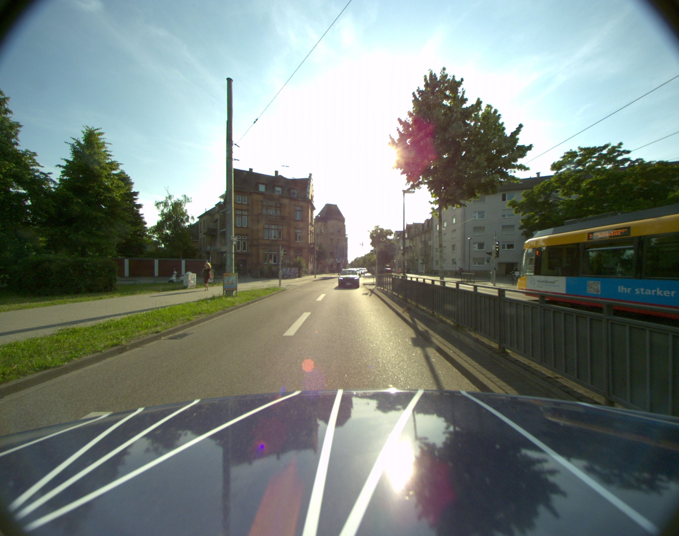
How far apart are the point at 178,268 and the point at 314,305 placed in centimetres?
2874

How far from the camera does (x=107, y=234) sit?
60.8ft

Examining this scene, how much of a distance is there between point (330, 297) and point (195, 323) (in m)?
7.23

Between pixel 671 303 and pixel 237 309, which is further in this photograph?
pixel 237 309

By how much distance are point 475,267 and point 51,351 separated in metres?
50.2

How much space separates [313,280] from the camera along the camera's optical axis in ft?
95.7

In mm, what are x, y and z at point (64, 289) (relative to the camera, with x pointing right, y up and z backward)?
(-13479, -933, -11609)

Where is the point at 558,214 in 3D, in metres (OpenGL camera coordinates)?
(19.17, 4.97, -20.97)

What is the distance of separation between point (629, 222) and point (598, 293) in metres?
2.36

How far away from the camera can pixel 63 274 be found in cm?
1154

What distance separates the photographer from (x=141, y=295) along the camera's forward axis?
12.2 meters

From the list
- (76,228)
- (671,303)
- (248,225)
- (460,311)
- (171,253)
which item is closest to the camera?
(460,311)

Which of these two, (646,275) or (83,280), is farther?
(83,280)

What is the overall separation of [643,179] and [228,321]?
35993 mm

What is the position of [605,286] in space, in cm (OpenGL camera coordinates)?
(858, -51, -773)

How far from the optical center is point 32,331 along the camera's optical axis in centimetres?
589

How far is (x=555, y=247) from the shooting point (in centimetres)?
966

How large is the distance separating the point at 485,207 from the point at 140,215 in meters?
68.6

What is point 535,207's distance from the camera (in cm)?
2261

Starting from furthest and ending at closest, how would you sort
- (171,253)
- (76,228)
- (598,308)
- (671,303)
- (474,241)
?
1. (171,253)
2. (474,241)
3. (76,228)
4. (598,308)
5. (671,303)

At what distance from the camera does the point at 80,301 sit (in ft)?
33.8

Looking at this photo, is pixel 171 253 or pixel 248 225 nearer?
pixel 248 225

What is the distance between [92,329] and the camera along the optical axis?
6.21m
